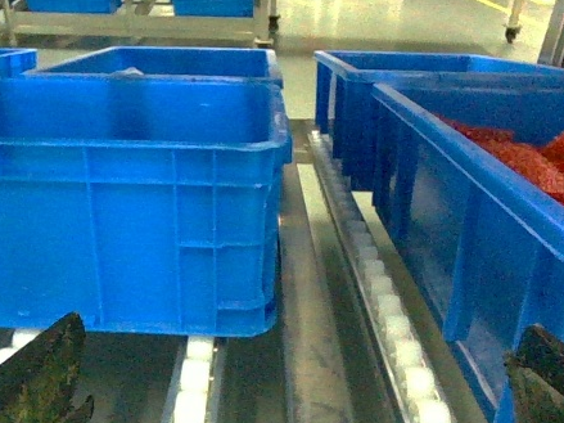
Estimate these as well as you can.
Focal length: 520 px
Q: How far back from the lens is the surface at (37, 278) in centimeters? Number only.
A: 38.7
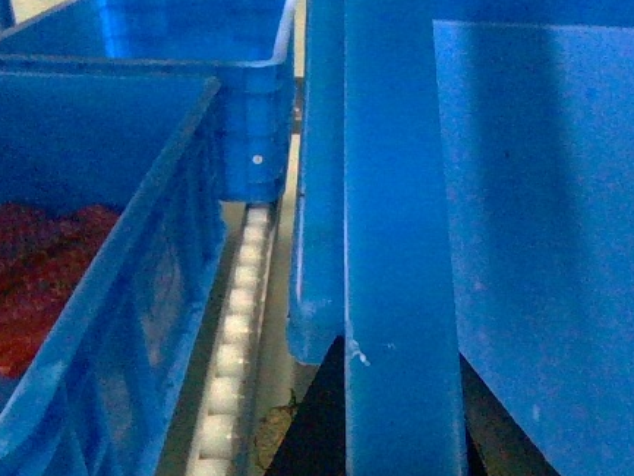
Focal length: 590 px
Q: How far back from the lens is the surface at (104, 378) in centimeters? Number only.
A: 29.1
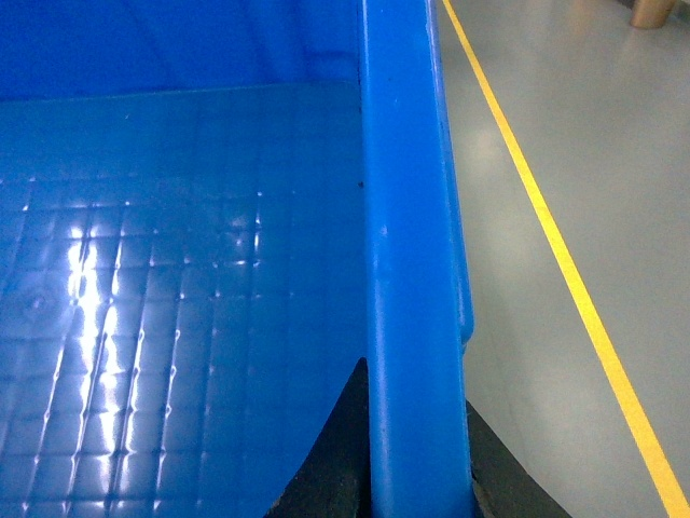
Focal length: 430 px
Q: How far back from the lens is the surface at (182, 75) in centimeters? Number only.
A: 28.4
